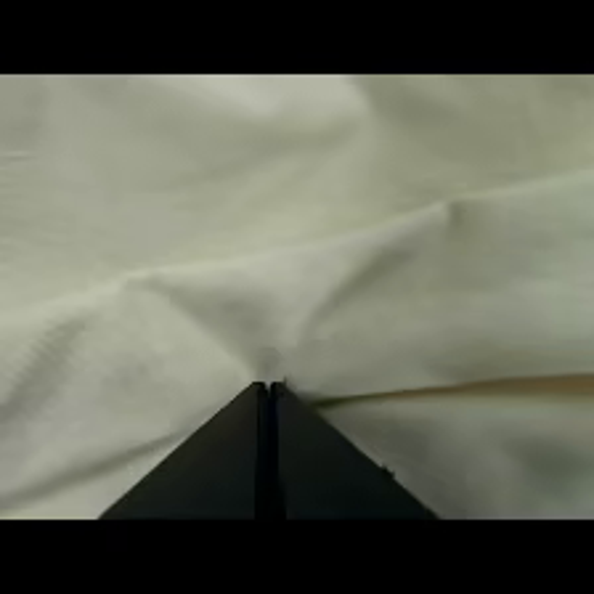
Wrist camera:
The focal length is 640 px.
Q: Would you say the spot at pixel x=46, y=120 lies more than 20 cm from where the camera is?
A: no
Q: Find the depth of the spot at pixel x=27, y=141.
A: 157 mm
